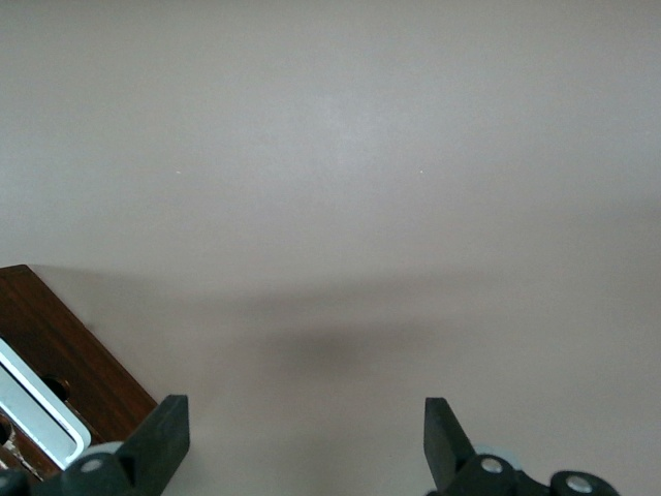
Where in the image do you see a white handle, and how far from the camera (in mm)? (36, 411), 432 mm
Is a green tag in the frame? No.
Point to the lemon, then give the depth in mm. I'd need a view that shows the lemon, and this one doesn't.
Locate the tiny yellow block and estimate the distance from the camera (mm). I can't answer that: there isn't a tiny yellow block in the photo.
